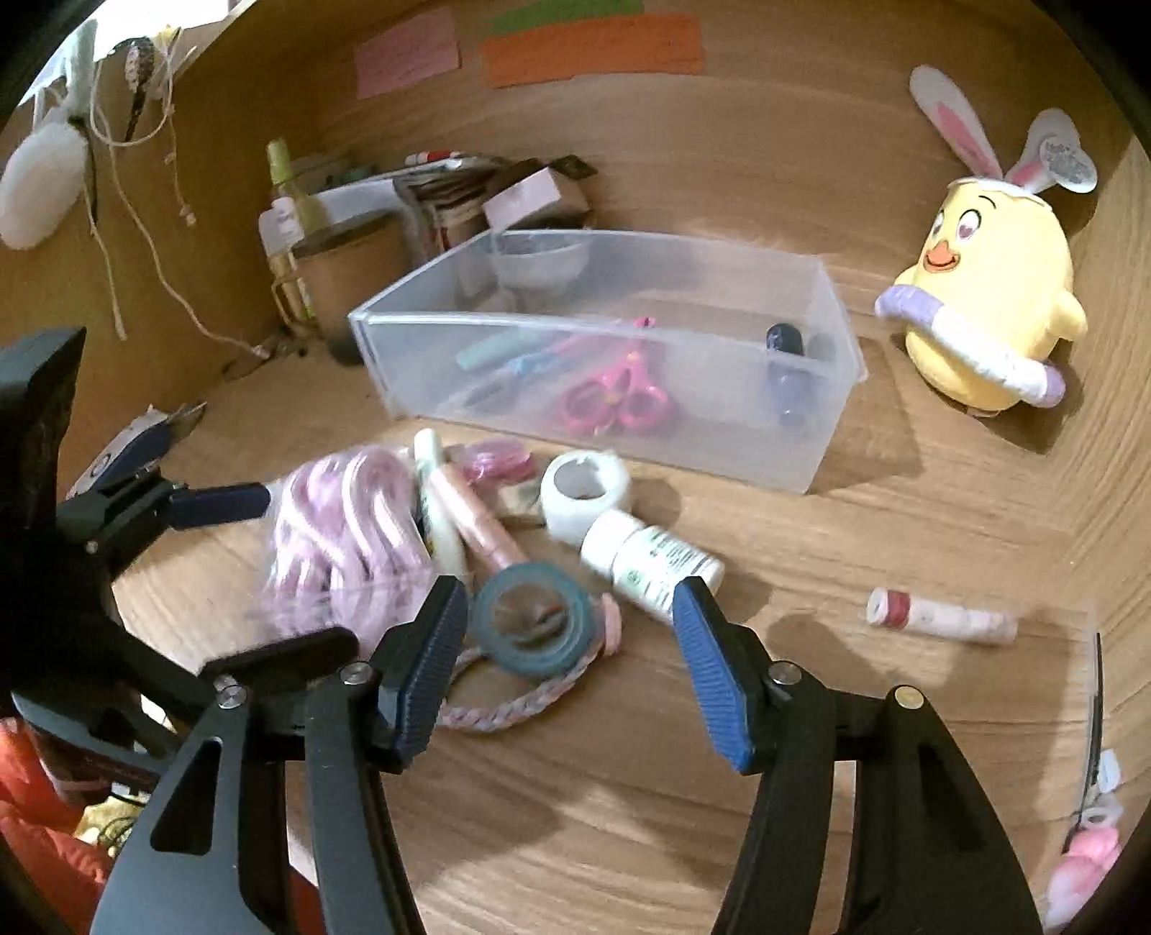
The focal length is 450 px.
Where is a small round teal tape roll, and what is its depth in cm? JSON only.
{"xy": [509, 654], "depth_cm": 13.8}
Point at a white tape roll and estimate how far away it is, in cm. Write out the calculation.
Position in the image: (581, 485)
Endpoints: (540, 499), (630, 499)
Size in the image = 630 - 540 = 90 px
Real size ≈ 3.7 cm
Depth = focal length * real size / size in the image = 450 * 3.7 / 90 = 18.5 cm
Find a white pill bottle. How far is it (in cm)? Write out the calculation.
Position in the image: (645, 559)
Endpoints: (631, 599), (668, 532)
Size in the image = sqrt((668 - 631)^2 + (599 - 532)^2) = 77 px
Real size ≈ 2.7 cm
Depth = focal length * real size / size in the image = 450 * 2.7 / 77 = 15.8 cm
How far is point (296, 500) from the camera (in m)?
0.175
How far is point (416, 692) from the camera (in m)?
0.073
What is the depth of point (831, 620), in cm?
14.9
